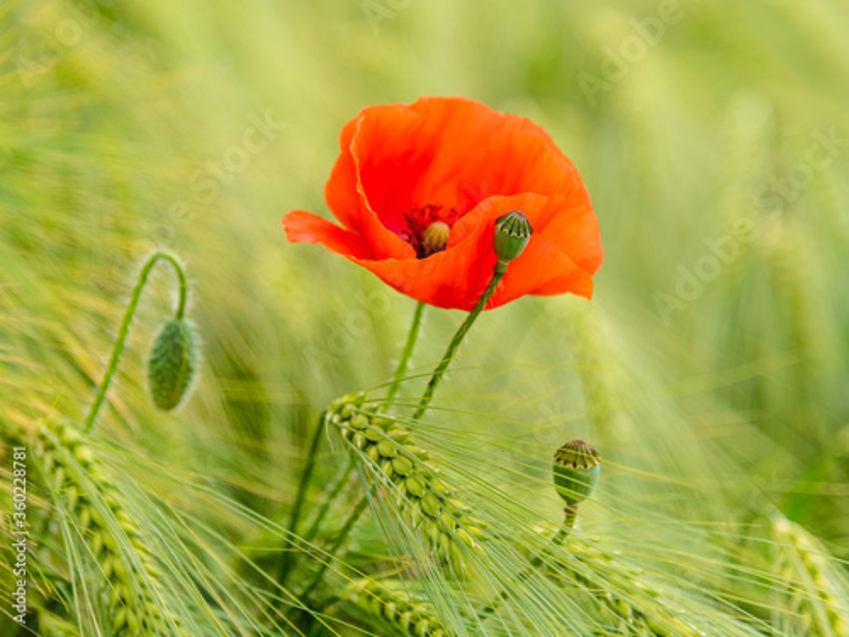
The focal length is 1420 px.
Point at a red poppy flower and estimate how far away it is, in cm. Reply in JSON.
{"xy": [454, 202], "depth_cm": 31.6}
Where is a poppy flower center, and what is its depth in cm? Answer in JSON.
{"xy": [428, 228], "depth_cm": 31.2}
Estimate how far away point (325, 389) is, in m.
0.43
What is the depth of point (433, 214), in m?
0.32
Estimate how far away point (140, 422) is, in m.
0.39
